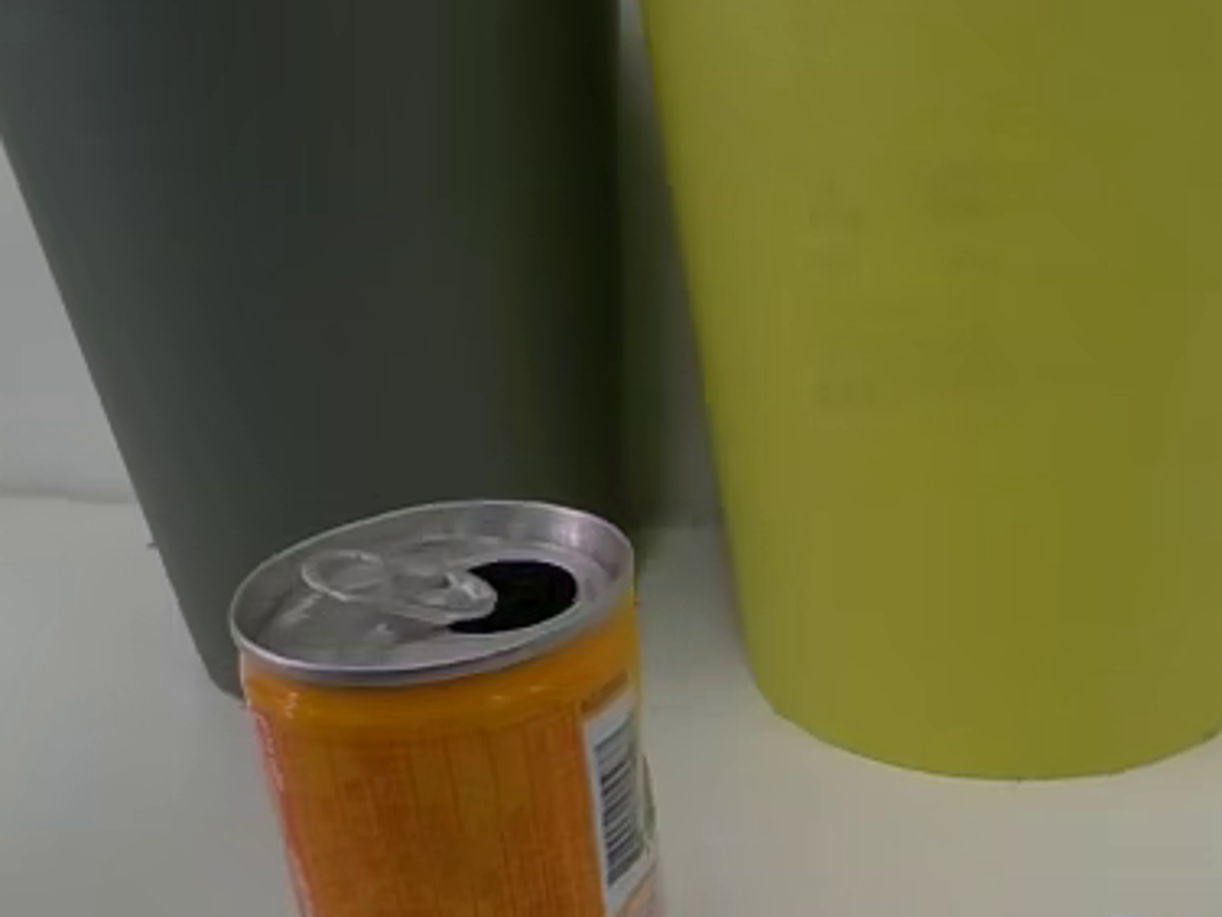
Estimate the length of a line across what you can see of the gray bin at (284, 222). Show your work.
Actual size ≈ 17.1 cm
Edge pixels: (72, 323), (613, 109)
Size in the image = √((613 - 72)² + (323 - 109)²) = 582 px
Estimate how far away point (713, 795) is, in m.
0.350
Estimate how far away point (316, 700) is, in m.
0.146
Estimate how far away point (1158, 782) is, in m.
0.335
